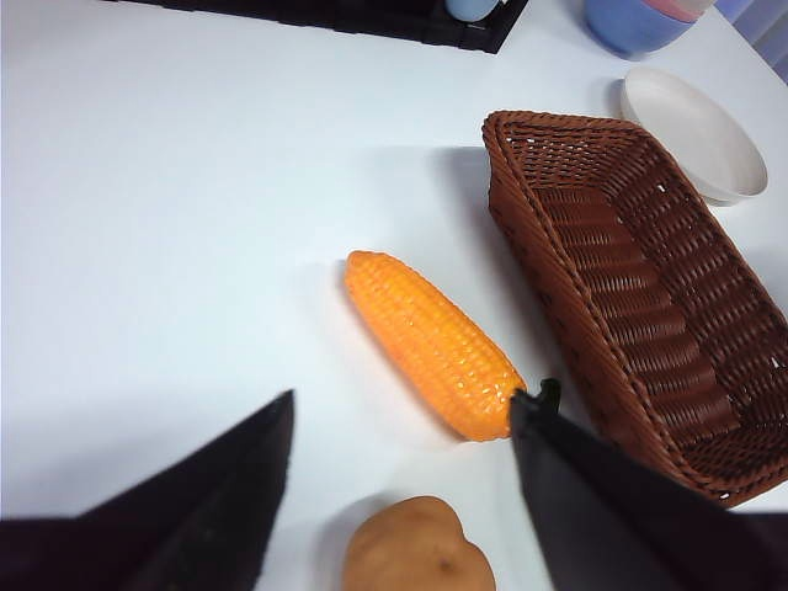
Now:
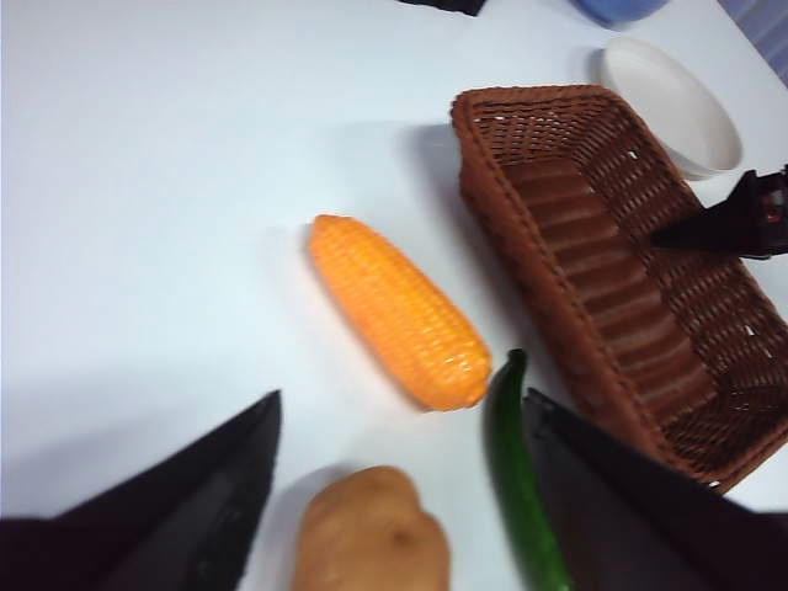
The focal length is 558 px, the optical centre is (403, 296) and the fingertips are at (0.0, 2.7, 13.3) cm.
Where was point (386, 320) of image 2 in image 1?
[422, 352]
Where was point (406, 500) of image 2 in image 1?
[449, 530]
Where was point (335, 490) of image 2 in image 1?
[378, 520]
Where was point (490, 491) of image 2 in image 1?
[529, 522]
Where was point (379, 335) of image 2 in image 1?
[415, 367]
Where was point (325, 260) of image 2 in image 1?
[361, 294]
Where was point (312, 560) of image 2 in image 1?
[360, 588]
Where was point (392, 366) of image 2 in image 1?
[429, 397]
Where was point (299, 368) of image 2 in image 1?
[333, 399]
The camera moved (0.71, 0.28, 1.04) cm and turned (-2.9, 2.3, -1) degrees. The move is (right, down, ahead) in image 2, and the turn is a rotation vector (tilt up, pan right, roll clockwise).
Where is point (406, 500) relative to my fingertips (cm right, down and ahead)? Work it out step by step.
Same point in image 1: (449, 530)
Lens distortion: small
Without the rotation = (449, 530) rotated by (2.9, -2.3, 1) degrees = (422, 498)
Parallax in x = 422 − 406 = 16 px
Pixels from centre = 422 − 403 = 19 px
Depth = (focal length × move right − pixels from centre × move ahead) / parallax = (558 × 0.71 − 19 × 1.04) / 16 = (396.18 − 19.76) / 16 = 376.42 / 16 = 23.5 cm
Right of the camera = (x − centre x) × depth / focal length = (406 − 403) × 23.5 / 558 = 0.1 cm
Down from the camera = (y − centre y) × depth / focal length = (500 − 296) × 23.5 / 558 = 8.6 cm
From the fingertips = (right, down, depth) − fingertips = (0.1, 8.6, 23.5) − (0.0, 2.7, 13.3) = (0.1, 5.9, 10.2) cm
Is that point where the fingertips would close? no
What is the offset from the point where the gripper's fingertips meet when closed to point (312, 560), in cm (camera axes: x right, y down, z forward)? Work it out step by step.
Same point in image 1: (360, 588)
Lens distortion: small
Without the rotation = (360, 588) rotated by (2.9, -2.3, 1) degrees = (334, 553)
Parallax in x = 334 − 312 = 22 px
Pixels from centre = 334 − 403 = -69 px
Depth = (focal length × move right − pixels from centre × move ahead) / parallax = (558 × 0.71 − (-69) × 1.04) / 22 = (396.18 − (-71.76)) / 22 = 467.94 / 22 = 21.3 cm
Right of the camera = (x − centre x) × depth / focal length = (312 − 403) × 21.3 / 558 = -3.5 cm
Down from the camera = (y − centre y) × depth / focal length = (560 − 296) × 21.3 / 558 = 10.1 cm
From the fingertips = (right, down, depth) − fingertips = (-3.5, 10.1, 21.3) − (0.0, 2.7, 13.3) = (-3.5, 7.4, 8.0) cm
Is that point where the fingertips would close? no
